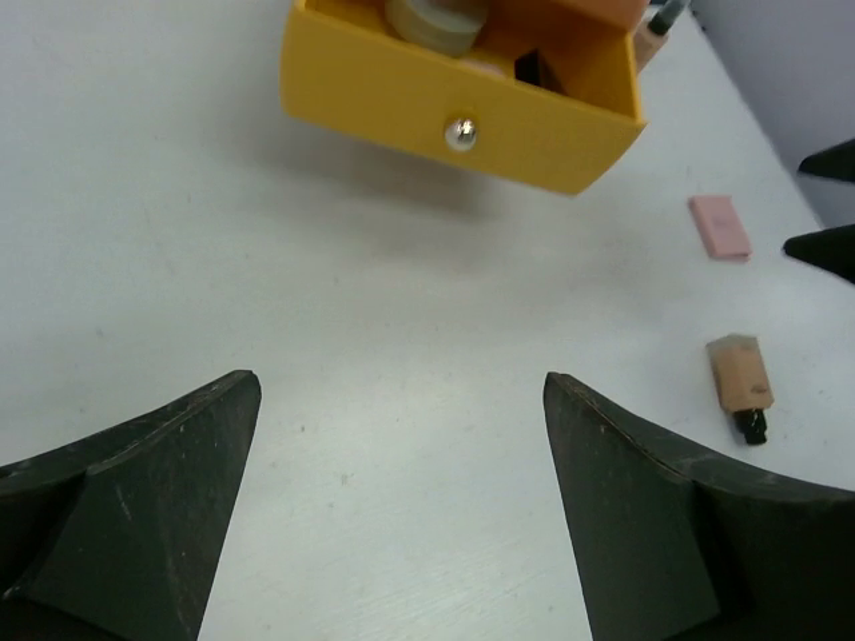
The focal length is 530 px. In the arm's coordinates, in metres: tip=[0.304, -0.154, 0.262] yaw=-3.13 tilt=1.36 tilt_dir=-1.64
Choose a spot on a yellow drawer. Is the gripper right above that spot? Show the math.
Yellow drawer: pixel (454, 114)
Where the gripper would land: (296, 497)
Offset right in the picture: about 0.055 m
Offset up in the picture: about 0.207 m
Picture right, in the arm's axes = (cos(yaw), sin(yaw)) = (cos(-3.13), sin(-3.13)) = (-1.000, -0.012)
Picture up, in the arm's axes = (-sin(yaw), cos(yaw)) = (0.012, -1.000)
Move = offset right * picture right + offset up * picture up = 0.055 * (-1.000, -0.012) + 0.207 * (0.012, -1.000) = (-0.053, -0.208) m
New position = tip + move = (0.304, -0.154) + (-0.053, -0.208) = (0.251, -0.362) m
Distance to move = sqrt((-0.053)^2 + (-0.208)^2) = 0.215 m
Lined up (within 0.02 m)? 0.215 >= 0.02, so no
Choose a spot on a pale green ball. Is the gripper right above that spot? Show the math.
Pale green ball: pixel (436, 20)
Where the gripper would land: (296, 497)
Offset right in the picture: about 0.047 m
Offset up in the picture: about 0.302 m
Picture right, in the arm's axes = (cos(yaw), sin(yaw)) = (cos(-3.13), sin(-3.13)) = (-1.000, -0.012)
Picture up, in the arm's axes = (-sin(yaw), cos(yaw)) = (0.012, -1.000)
Move = offset right * picture right + offset up * picture up = 0.047 * (-1.000, -0.012) + 0.302 * (0.012, -1.000) = (-0.043, -0.303) m
New position = tip + move = (0.304, -0.154) + (-0.043, -0.303) = (0.261, -0.457) m
Distance to move = sqrt((-0.043)^2 + (-0.303)^2) = 0.306 m
Lined up (within 0.02 m)? 0.306 >= 0.02, so no
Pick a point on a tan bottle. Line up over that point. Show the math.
Tan bottle: pixel (740, 377)
Where the gripper would land: (296, 497)
Offset right in the picture: about 0.381 m
Offset up in the picture: about 0.117 m
Picture right, in the arm's axes = (cos(yaw), sin(yaw)) = (cos(-3.13), sin(-3.13)) = (-1.000, -0.012)
Picture up, in the arm's axes = (-sin(yaw), cos(yaw)) = (0.012, -1.000)
Move = offset right * picture right + offset up * picture up = 0.381 * (-1.000, -0.012) + 0.117 * (0.012, -1.000) = (-0.380, -0.122) m
New position = tip + move = (0.304, -0.154) + (-0.380, -0.122) = (-0.076, -0.276) m
Distance to move = sqrt((-0.380)^2 + (-0.122)^2) = 0.399 m
Lined up already (within 0.02 m)? 0.399 >= 0.02, so no
